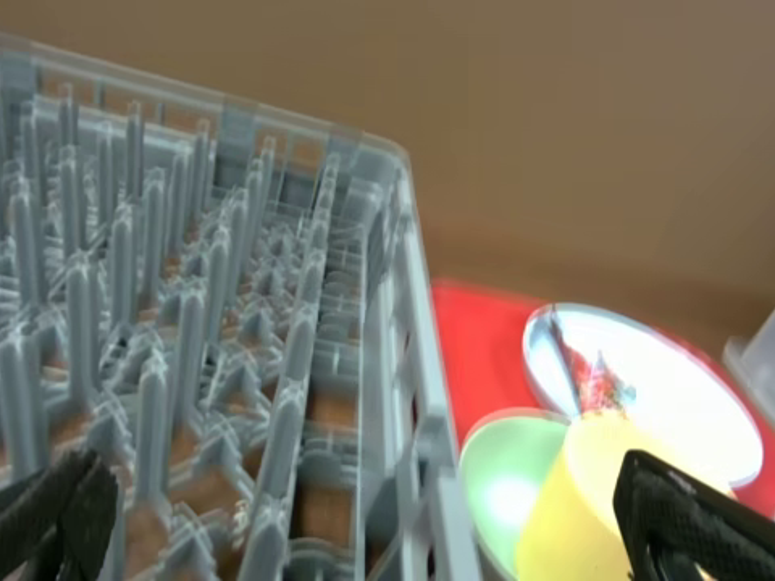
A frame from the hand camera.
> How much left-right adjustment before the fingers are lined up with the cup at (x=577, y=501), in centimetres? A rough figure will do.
Right by 9 centimetres
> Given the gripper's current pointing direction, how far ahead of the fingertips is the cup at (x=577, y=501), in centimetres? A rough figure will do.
8 centimetres
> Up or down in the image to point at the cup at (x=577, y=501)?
Down
